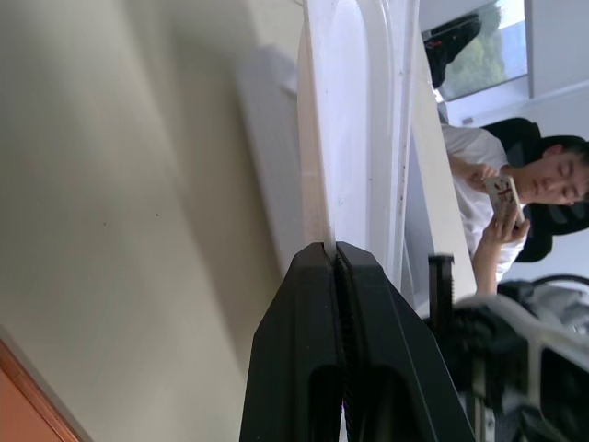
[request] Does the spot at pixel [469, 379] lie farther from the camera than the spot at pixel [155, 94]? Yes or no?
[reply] yes
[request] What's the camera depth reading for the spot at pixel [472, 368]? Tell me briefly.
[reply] Roughly 196 millimeters.
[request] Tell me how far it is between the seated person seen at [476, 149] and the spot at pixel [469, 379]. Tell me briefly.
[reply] Close to 1086 millimeters.
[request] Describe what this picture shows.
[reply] A black gripper holds the edge of a white tray over a pale surface, while someone in a white shirt looks at a handheld device in the background.
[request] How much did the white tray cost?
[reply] The photo can't tell.
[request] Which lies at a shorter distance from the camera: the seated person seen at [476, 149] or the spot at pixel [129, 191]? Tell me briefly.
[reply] Should be the spot at pixel [129, 191].
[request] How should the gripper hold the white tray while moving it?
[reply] Grip its edge firmly but gently and keep it level so that it doesn't bend or slip.
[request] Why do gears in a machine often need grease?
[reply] Grease reduces friction and wear between the teeth as they turn against each other.
